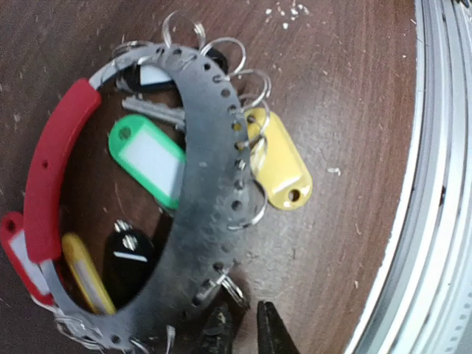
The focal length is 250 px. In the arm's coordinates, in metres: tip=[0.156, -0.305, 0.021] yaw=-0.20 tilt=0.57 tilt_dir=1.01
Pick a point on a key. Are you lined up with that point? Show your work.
Key: pixel (158, 110)
Going straight down, the gripper lands at: (239, 300)
Offset right in the picture ~ -0.037 m
Offset up in the picture ~ 0.085 m
Picture right, in the arm's axes = (cos(yaw), sin(yaw)) = (cos(-0.20), sin(-0.20)) = (0.980, -0.199)
Picture up, in the arm's axes = (-sin(yaw), cos(yaw)) = (0.199, 0.980)
Move = offset right * picture right + offset up * picture up = -0.037 * (0.980, -0.199) + 0.085 * (0.199, 0.980) = (-0.019, 0.091) m
Target = tip + move = (0.156, -0.305) + (-0.019, 0.091) = (0.137, -0.214) m
Distance to move = sqrt((-0.019)**2 + 0.091**2) = 0.093 m
Lined up (within 0.02 m)? 0.093 >= 0.02, so no
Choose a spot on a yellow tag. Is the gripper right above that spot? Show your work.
Yellow tag: pixel (79, 261)
Going straight down, the gripper lands at: (239, 300)
Offset right in the picture ~ -0.071 m
Offset up in the picture ~ 0.019 m
Picture right, in the arm's axes = (cos(yaw), sin(yaw)) = (cos(-0.20), sin(-0.20)) = (0.980, -0.199)
Picture up, in the arm's axes = (-sin(yaw), cos(yaw)) = (0.199, 0.980)
Move = offset right * picture right + offset up * picture up = -0.071 * (0.980, -0.199) + 0.019 * (0.199, 0.980) = (-0.066, 0.033) m
Target = tip + move = (0.156, -0.305) + (-0.066, 0.033) = (0.090, -0.272) m
Distance to move = sqrt((-0.066)**2 + 0.033**2) = 0.074 m
Lined up (within 0.02 m)? 0.074 >= 0.02, so no
